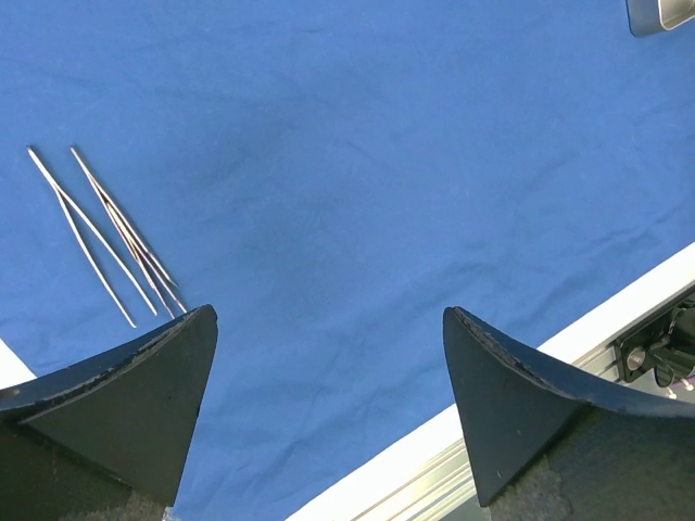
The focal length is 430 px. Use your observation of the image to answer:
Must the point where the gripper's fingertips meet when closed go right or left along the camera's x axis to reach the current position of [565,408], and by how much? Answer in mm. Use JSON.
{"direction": "right", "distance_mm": 40}

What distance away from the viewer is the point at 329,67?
31.7 centimetres

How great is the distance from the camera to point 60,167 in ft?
0.90

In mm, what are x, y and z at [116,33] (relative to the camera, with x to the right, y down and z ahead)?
(-145, -147, 267)

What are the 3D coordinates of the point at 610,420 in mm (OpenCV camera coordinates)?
(36, 21, 56)

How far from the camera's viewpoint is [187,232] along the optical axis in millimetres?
309

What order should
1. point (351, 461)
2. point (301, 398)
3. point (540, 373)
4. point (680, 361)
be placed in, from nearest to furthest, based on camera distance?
point (540, 373)
point (301, 398)
point (351, 461)
point (680, 361)

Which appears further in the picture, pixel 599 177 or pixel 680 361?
pixel 680 361

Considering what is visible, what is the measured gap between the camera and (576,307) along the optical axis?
0.47 m

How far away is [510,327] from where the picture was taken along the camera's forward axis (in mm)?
441

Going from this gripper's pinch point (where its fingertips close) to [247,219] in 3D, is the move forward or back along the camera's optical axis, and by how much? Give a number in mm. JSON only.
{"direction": "forward", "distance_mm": 172}

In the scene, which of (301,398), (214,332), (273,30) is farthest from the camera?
(301,398)

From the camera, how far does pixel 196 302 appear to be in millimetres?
323

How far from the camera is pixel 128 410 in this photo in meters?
0.09

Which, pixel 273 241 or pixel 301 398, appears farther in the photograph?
pixel 301 398

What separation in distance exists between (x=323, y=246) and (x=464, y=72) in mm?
187

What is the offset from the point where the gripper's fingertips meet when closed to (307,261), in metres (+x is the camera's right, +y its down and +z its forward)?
(-0.025, -0.021, 0.196)

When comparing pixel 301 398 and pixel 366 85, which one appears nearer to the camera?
pixel 366 85

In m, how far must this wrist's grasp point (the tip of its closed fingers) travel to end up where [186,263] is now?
0.20

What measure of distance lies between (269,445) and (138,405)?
311mm

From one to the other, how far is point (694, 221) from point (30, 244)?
659 millimetres

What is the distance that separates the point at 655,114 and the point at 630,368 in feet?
0.98

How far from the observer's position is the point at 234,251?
324 mm

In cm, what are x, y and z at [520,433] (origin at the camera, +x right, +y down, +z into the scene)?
(3.5, 3.4, 8.5)

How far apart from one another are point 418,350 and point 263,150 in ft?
0.75

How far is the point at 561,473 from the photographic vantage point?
69 millimetres

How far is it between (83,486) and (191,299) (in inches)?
10.09
